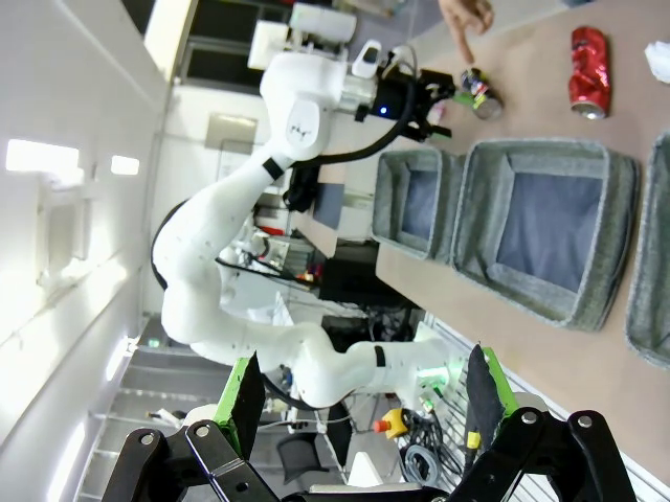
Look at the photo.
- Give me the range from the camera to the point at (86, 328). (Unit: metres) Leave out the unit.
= 3.04
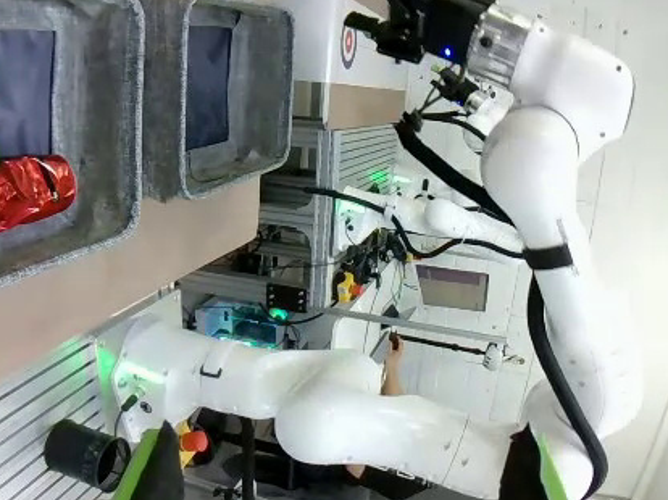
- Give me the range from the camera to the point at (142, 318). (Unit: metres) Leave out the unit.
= 0.91
